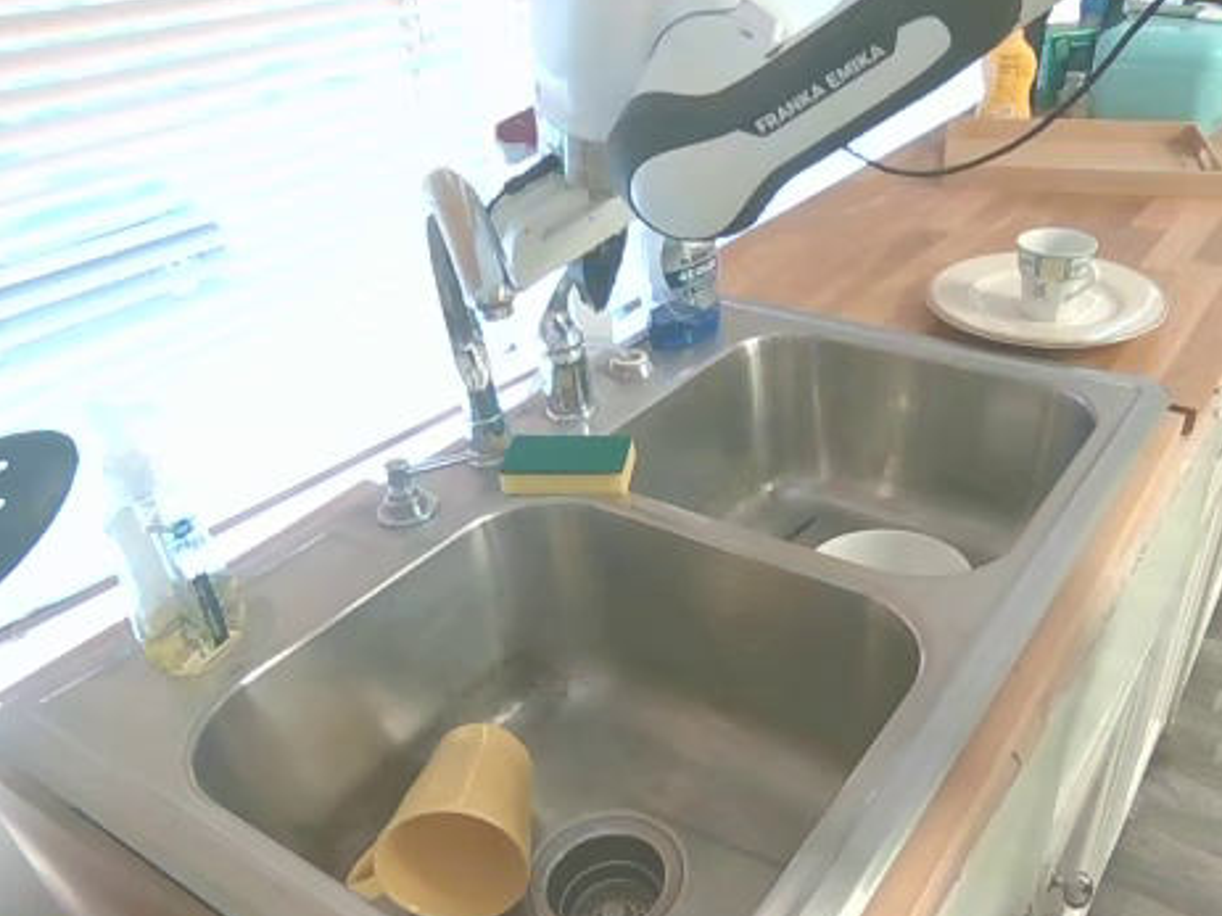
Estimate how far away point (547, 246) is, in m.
0.759
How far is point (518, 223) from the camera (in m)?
0.718
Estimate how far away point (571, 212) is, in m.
0.755
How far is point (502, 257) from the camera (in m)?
0.744
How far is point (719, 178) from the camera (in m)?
0.590
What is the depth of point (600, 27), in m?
0.618
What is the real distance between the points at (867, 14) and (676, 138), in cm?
12.4
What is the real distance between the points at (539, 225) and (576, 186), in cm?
3.8
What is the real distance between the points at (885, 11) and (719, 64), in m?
0.122
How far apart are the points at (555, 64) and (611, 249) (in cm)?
20.1
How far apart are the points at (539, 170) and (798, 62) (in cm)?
24.5
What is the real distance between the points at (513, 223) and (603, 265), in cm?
13.5
